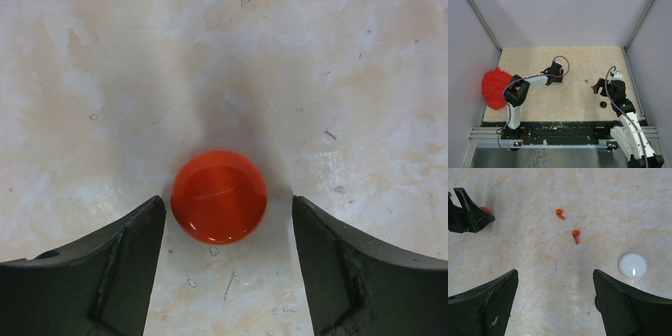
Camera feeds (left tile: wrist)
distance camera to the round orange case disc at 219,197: 14 centimetres
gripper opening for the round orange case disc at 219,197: 5 centimetres
